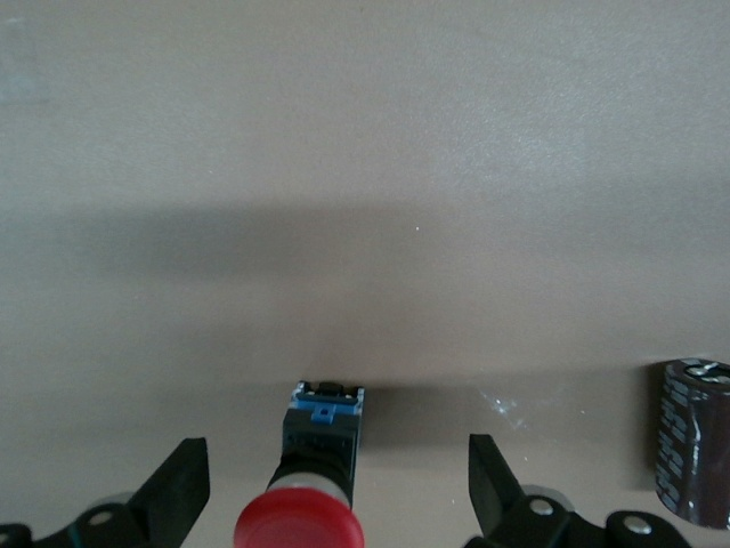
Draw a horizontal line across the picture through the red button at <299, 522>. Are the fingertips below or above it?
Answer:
above
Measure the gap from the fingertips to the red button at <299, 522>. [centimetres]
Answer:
4.4 cm
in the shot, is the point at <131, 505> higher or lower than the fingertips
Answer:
lower
